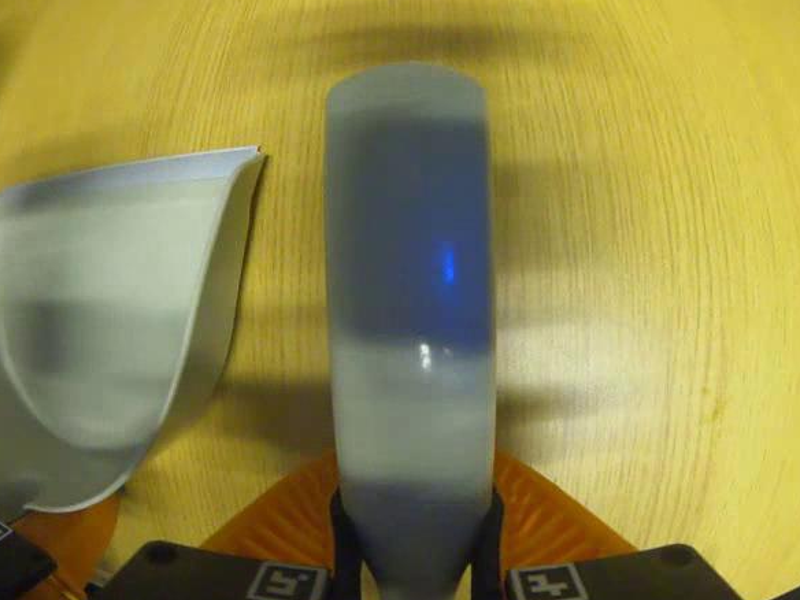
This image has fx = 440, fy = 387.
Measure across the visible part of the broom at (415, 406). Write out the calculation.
Actual size ~ 3.6 cm
Opposite edges: (334, 409), (495, 404)
Size in pixels = sqrt((495 - 334)**2 + (409 - 404)**2) = 161 px
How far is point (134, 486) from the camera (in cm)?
15.7
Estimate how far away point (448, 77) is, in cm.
9.0
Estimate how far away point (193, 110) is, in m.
0.16
